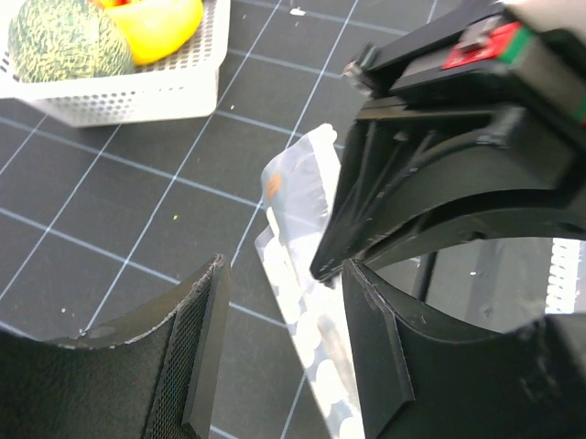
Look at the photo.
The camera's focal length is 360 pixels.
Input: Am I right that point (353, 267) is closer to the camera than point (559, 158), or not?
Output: No
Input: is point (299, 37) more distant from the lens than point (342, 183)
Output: Yes
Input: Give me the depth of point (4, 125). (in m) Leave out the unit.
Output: 0.467
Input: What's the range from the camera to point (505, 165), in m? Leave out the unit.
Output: 0.085
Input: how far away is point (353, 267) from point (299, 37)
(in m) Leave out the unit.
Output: 0.462
